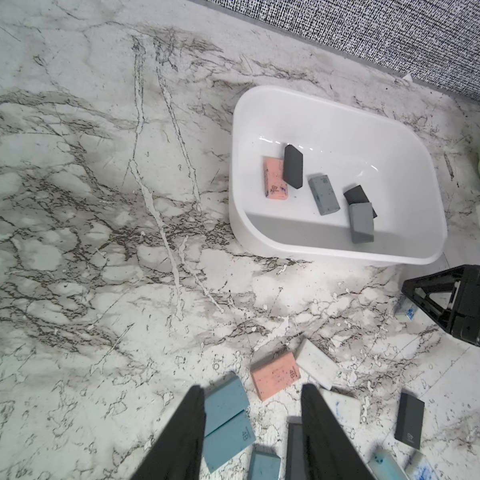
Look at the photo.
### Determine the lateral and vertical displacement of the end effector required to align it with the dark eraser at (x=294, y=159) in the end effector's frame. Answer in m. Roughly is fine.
To line the gripper up with the dark eraser at (x=294, y=159) in its own frame, it should move 0.05 metres to the right and 0.03 metres up.

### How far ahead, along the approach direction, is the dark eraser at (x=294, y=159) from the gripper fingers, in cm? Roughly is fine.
26 centimetres along the approach axis.

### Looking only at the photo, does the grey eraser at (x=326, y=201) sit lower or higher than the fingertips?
The grey eraser at (x=326, y=201) is higher in the photo.

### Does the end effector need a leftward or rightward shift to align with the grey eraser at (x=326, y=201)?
Confirmed: right.

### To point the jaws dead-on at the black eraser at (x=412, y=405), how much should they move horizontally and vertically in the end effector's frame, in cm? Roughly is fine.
Move the gripper 17 centimetres to the right and 18 centimetres down.

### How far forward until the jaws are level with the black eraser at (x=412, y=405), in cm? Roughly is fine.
12 centimetres along the approach axis.

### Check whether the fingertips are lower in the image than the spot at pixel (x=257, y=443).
No.

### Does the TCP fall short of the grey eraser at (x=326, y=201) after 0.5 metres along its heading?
no

